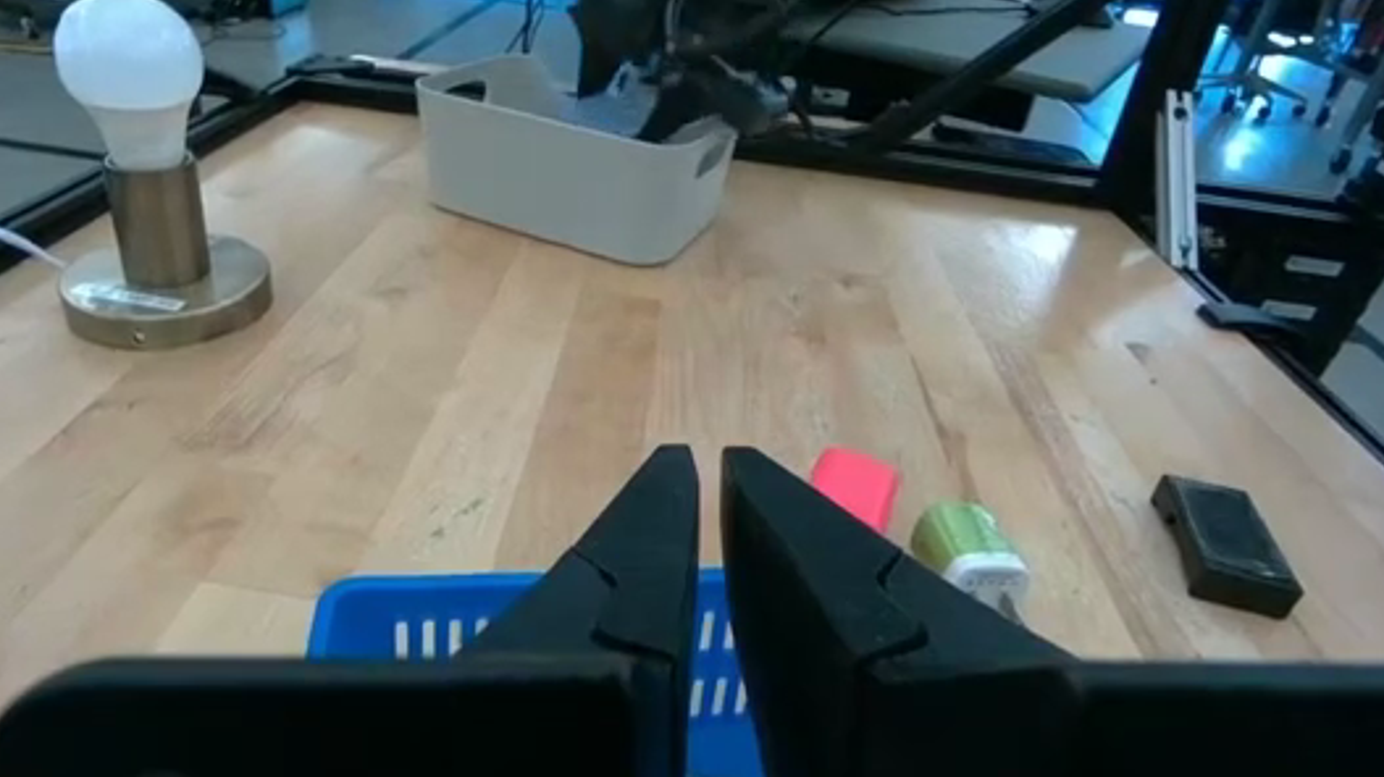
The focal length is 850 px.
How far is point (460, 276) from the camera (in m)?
0.506
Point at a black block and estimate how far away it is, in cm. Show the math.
Pixel: (1225, 542)
Edge pixels: (1178, 475), (1261, 615)
Size in pixels = sqrt((1261 - 1178)^2 + (615 - 475)^2) = 163 px
Actual size ≈ 6.4 cm
Distance from the camera = focal length * actual size / size in pixels = 850 * 6.4 / 163 = 33.4 cm
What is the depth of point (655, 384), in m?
0.426
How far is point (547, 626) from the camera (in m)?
0.062
